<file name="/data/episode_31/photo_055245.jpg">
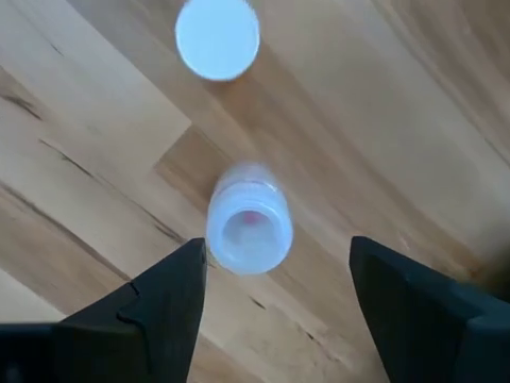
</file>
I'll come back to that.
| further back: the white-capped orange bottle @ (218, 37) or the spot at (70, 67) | The spot at (70, 67) |
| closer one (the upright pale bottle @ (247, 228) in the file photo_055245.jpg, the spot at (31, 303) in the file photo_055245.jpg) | The upright pale bottle @ (247, 228) in the file photo_055245.jpg |
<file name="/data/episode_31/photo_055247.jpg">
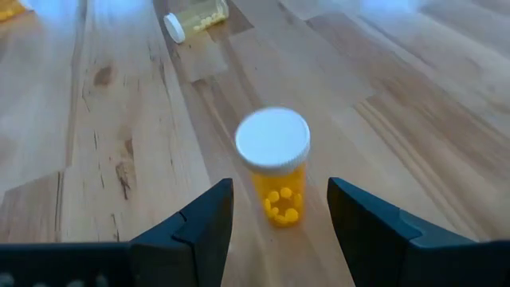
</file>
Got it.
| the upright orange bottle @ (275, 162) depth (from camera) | 8 cm |
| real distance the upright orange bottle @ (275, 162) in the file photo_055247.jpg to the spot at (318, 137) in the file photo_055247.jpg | 9 cm |
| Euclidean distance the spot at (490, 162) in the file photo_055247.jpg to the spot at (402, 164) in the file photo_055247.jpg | 4 cm |
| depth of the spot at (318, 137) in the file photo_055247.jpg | 16 cm |
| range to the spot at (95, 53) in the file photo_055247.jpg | 27 cm |
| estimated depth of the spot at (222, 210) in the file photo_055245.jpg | 12 cm |
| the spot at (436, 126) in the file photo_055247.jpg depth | 16 cm |
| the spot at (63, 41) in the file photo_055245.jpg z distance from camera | 16 cm |
